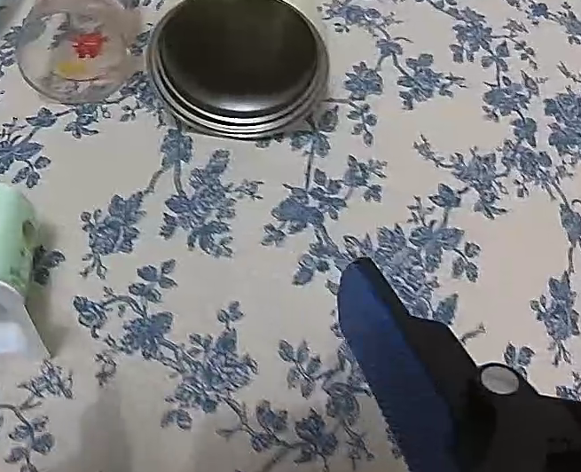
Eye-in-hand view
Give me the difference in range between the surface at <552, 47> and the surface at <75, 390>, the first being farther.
around 6.2 in

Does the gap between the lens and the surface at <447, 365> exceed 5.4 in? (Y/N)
N

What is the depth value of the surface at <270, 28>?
around 10.9 in

